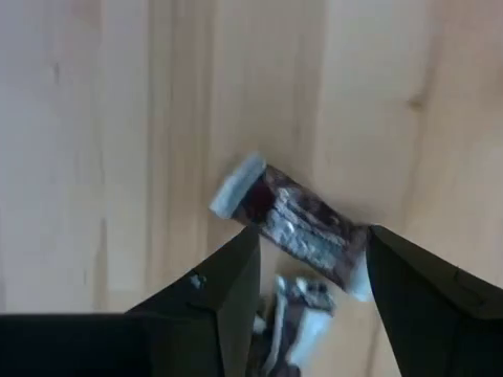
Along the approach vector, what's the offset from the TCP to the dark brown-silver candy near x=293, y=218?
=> 3.0 centimetres
